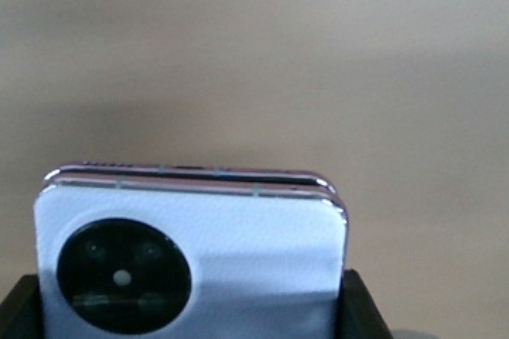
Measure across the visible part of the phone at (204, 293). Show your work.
Actual span: about 7.2 cm
Edge pixels: (41, 293), (338, 293)
Span in pixels = 338 - 41 = 297 px
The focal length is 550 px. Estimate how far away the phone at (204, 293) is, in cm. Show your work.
Depth = focal length * actual span / span in pixels = 550 * 7.2 / 297 = 13.3 cm
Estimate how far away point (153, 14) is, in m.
0.274
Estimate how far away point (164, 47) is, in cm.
27.8
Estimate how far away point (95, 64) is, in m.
0.281
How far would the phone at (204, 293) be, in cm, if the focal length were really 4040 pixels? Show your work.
Depth = focal length * actual span / span in pixels = 4040 * 7.2 / 297 = 97.9 cm
